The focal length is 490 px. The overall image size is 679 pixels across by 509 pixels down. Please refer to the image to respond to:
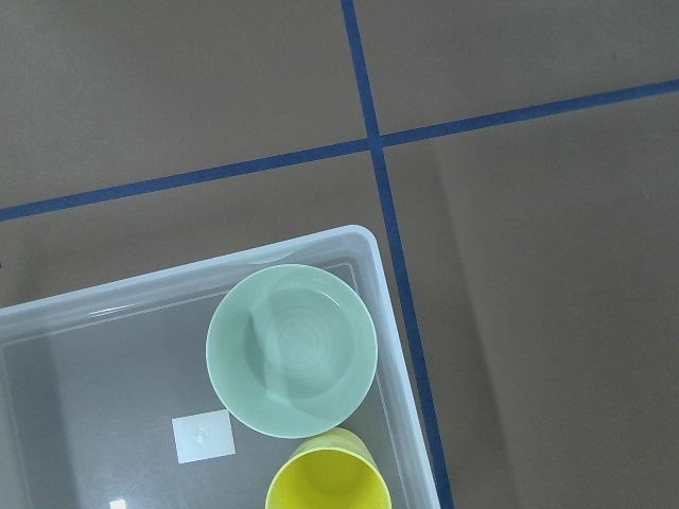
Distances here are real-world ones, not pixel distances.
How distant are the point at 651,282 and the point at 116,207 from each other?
0.43m

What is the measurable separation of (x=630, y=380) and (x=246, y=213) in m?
0.33

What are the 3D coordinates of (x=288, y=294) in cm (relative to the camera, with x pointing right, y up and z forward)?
(-4.0, -2.9, 38.4)

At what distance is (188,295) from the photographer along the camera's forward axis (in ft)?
1.28

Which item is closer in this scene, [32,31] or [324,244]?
[324,244]

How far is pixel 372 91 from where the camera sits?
399 mm

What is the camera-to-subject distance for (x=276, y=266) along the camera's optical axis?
35.0cm

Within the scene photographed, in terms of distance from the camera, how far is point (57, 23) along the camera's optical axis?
405mm

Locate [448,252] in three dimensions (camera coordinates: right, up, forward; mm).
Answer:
(86, 4, 390)

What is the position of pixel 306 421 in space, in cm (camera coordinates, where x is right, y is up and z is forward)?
(-2.5, -12.0, 36.0)

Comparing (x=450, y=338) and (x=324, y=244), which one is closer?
(x=324, y=244)

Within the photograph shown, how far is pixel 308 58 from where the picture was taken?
15.80 inches

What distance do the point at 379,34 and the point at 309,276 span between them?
20.6cm

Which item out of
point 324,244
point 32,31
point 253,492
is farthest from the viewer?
point 32,31

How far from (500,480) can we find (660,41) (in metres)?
0.38

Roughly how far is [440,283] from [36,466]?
345mm

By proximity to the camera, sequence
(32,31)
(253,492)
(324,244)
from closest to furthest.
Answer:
(324,244), (253,492), (32,31)

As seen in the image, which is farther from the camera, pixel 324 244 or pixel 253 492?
pixel 253 492

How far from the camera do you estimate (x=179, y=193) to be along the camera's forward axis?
39.5 cm

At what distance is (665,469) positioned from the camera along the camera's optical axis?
0.38 meters

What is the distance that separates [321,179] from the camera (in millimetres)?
395

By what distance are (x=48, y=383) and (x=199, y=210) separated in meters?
0.18

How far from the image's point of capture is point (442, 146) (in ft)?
1.30
